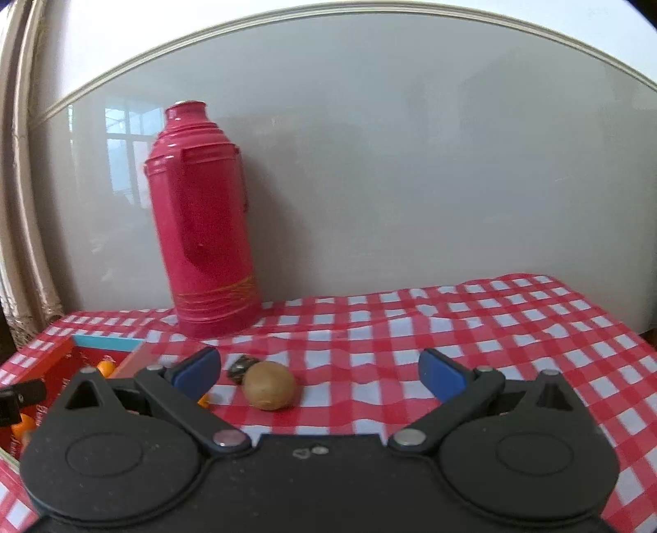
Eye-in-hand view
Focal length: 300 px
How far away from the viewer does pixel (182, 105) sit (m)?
0.369 m
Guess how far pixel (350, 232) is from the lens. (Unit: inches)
21.1 in
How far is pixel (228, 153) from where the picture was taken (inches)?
15.8 in
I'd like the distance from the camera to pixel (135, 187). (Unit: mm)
529 mm
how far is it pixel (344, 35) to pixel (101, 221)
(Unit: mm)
636 mm
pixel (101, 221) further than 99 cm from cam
no
